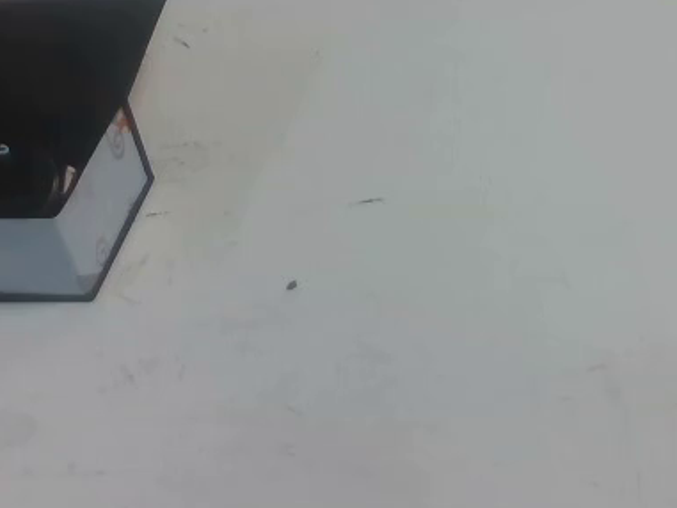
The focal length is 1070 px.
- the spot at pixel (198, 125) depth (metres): 0.444
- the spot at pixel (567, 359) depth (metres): 0.314
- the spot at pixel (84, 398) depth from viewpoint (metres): 0.340
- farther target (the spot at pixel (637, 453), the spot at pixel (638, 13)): spot at pixel (638, 13)
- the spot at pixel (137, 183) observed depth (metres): 0.405
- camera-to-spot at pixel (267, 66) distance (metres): 0.469
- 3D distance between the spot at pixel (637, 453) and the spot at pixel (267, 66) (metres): 0.253
